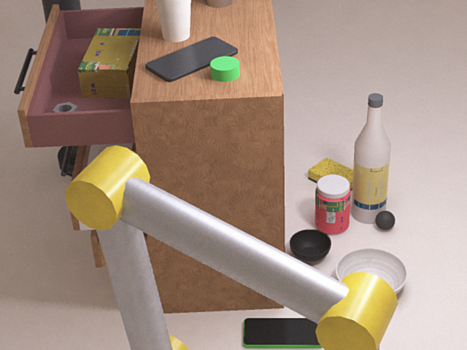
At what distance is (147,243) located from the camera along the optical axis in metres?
1.654

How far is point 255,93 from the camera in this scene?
1.453m

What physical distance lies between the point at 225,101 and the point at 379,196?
57.0 cm

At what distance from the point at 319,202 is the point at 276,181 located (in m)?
0.338

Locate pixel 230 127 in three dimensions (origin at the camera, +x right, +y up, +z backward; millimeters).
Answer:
(-4, 79, -1478)

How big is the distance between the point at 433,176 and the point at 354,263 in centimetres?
38.6

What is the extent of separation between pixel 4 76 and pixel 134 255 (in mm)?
1409

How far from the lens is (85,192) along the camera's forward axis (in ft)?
3.939

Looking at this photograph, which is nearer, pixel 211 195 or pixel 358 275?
pixel 358 275

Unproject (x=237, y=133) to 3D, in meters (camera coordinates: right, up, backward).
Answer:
(0.007, 0.069, -1.486)

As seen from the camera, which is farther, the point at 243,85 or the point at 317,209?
the point at 317,209

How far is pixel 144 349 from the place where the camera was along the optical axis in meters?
1.373

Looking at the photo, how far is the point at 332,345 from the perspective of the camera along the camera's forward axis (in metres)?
1.165

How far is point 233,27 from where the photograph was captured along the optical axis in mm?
1652

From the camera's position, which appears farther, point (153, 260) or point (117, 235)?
point (153, 260)

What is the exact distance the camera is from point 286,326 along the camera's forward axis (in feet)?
5.508

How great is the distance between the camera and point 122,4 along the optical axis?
9.465 feet
